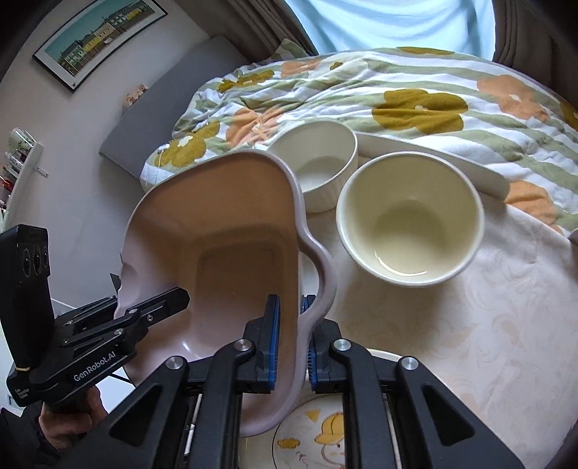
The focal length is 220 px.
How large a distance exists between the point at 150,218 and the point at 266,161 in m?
0.103

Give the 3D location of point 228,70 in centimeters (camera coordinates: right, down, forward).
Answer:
(-38.0, -109.6, 101.8)

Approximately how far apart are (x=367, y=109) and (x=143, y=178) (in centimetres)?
90.0

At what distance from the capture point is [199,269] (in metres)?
0.173

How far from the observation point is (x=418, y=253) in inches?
6.71

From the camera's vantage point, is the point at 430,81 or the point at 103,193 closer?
the point at 430,81

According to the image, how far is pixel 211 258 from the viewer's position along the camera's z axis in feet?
0.561

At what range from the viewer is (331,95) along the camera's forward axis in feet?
2.058

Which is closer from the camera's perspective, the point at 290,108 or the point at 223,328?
the point at 223,328

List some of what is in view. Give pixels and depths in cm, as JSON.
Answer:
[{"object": "cream bowl", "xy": [408, 224], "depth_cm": 17.7}, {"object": "pink dish", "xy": [231, 260], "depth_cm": 16.4}]

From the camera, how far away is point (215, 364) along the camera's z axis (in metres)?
0.063

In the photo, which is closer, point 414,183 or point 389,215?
point 414,183

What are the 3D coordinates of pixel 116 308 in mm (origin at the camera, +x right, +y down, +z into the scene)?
(-131, 47, 125)

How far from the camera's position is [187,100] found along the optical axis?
919 millimetres

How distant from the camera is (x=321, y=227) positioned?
0.748 ft

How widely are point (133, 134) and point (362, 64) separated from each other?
1.085 m

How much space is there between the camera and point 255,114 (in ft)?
2.554

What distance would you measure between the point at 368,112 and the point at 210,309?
624 millimetres
